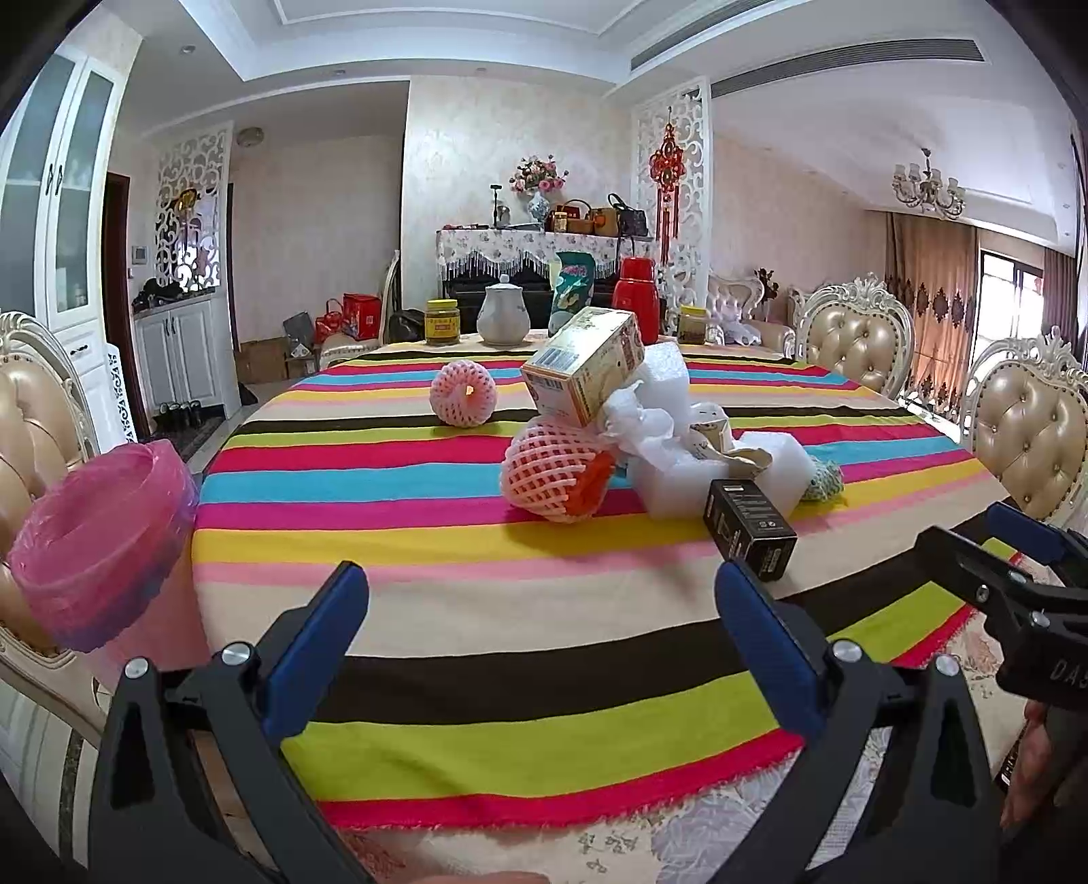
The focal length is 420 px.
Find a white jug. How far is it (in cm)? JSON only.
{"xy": [504, 324], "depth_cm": 93.0}
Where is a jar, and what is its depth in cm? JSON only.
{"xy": [443, 317], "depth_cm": 95.1}
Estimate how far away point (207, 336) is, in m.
2.280
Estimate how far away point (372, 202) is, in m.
3.175
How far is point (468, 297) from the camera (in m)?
2.363
